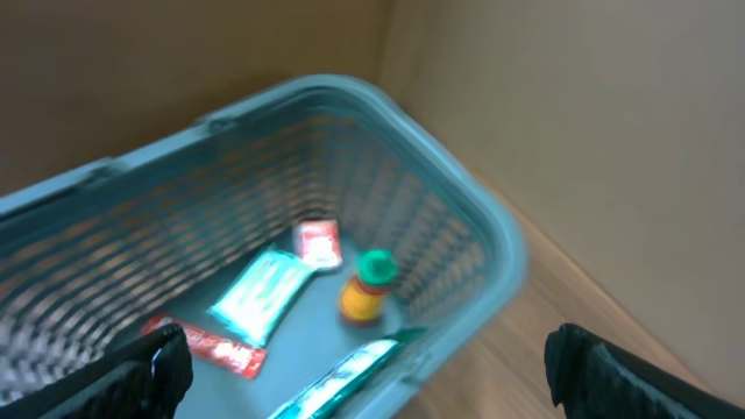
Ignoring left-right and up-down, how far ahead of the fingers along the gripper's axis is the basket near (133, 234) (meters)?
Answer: about 0.250 meters
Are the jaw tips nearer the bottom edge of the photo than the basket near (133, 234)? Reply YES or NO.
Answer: YES
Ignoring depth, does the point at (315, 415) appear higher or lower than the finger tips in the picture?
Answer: lower
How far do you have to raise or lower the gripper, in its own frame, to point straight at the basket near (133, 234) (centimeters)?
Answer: down: 11.2 centimeters
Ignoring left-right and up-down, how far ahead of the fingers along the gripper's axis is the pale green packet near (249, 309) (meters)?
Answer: about 0.312 meters
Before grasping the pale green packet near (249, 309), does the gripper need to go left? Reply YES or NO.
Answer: YES
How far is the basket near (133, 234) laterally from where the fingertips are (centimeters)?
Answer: left: 23.7 centimeters
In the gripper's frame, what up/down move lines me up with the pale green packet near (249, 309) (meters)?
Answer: down: 0.258 meters
